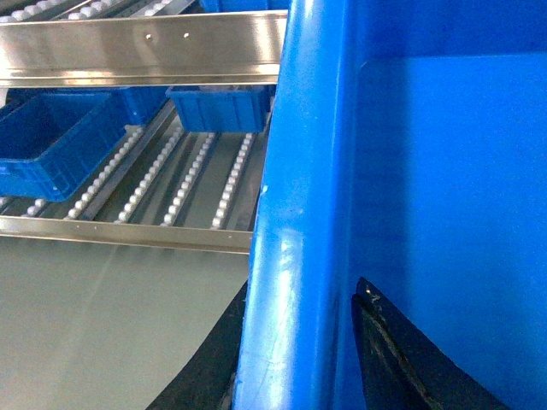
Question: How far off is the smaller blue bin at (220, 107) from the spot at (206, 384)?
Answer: Roughly 1.219 metres in a straight line.

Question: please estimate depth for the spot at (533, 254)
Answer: It's 0.220 metres away.

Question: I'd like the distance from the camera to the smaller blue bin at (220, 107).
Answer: The depth is 1.202 metres.

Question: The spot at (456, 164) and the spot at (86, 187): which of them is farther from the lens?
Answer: The spot at (86, 187) is further away.

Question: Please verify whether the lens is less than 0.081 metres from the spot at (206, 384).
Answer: Yes

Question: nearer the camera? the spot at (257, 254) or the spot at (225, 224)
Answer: The spot at (257, 254) is closest.

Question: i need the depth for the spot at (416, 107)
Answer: The spot at (416, 107) sits about 0.252 metres away.

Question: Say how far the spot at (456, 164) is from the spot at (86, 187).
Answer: About 1.194 metres, straight-line.

